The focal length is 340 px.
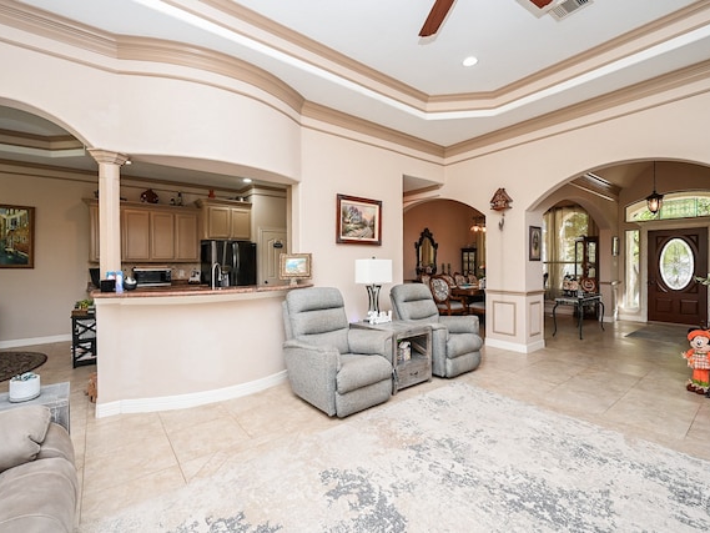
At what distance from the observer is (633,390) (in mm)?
3522

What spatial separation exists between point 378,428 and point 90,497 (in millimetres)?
1864

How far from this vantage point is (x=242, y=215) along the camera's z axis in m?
6.66

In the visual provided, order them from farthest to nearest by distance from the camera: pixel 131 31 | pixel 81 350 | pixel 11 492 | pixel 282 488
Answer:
pixel 81 350 → pixel 131 31 → pixel 282 488 → pixel 11 492

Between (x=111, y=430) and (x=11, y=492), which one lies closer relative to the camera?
(x=11, y=492)

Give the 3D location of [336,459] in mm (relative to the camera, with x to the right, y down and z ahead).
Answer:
(-127, 1285, 2260)

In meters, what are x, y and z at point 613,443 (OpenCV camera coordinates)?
(1.85, 1.27, 2.49)

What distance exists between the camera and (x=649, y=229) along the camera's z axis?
7.50 metres

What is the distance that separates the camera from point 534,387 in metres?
3.59

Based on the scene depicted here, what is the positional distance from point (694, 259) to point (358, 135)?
7237mm

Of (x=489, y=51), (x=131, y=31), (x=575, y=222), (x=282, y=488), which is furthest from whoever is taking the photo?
(x=575, y=222)

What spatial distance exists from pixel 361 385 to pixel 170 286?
456 centimetres

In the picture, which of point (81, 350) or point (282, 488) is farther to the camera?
point (81, 350)

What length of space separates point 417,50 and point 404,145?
5.79 ft

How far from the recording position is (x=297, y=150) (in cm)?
396

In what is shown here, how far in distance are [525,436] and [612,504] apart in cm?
71

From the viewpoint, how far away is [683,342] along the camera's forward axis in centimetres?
555

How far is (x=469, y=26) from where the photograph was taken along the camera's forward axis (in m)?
3.10

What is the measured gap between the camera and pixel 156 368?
3033 mm

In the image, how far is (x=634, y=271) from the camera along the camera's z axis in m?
7.81

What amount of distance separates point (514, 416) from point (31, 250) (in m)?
7.05

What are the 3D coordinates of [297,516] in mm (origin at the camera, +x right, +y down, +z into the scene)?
(-301, 1299, 1766)

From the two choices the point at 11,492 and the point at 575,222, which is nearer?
the point at 11,492
